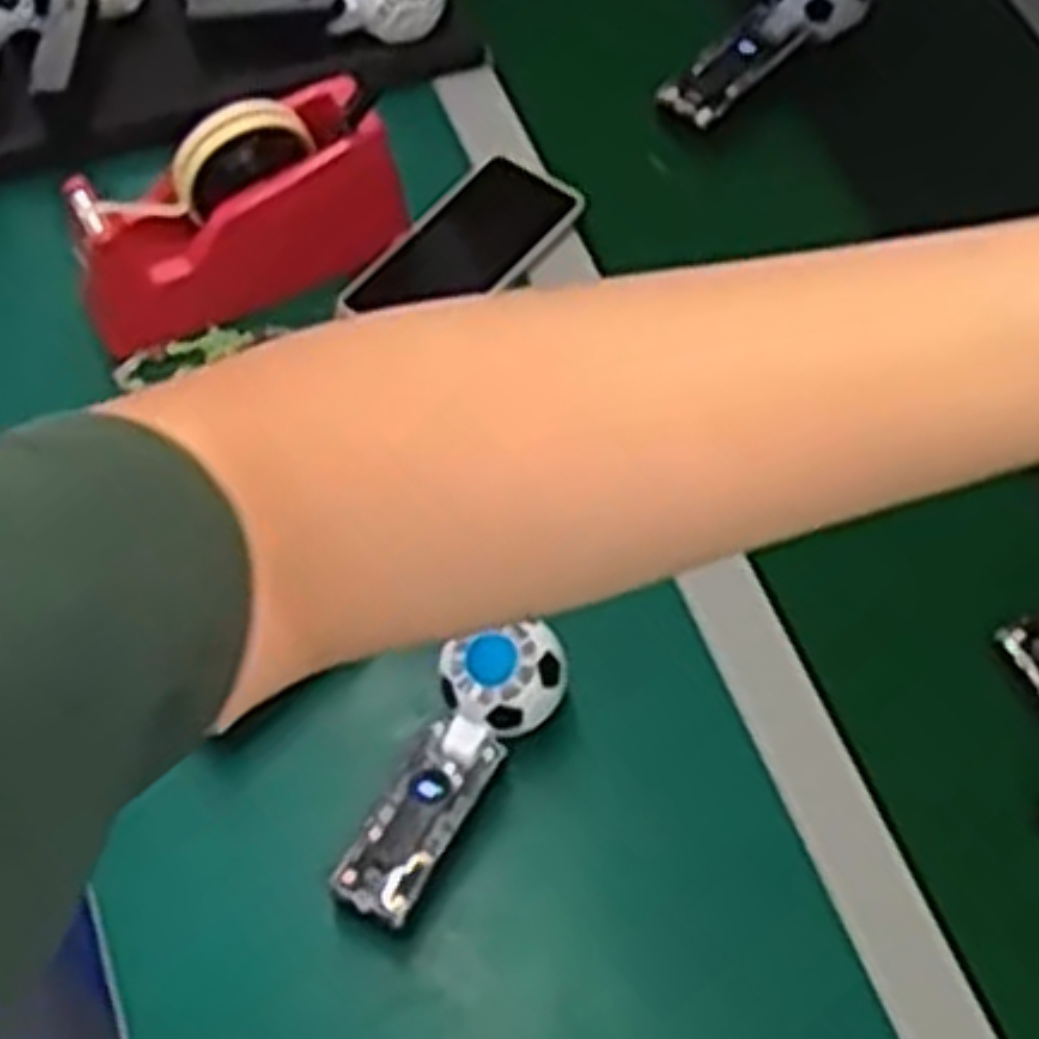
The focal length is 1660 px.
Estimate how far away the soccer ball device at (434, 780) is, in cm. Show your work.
Endpoints: (532, 622), (378, 931)
Physical size ≈ 17.5 cm
Size in the image = √((532 - 378)² + (931 - 622)²) = 345 px
Depth = focal length × physical size / size in the image = 1660 × 17.5 / 345 = 84.2 cm
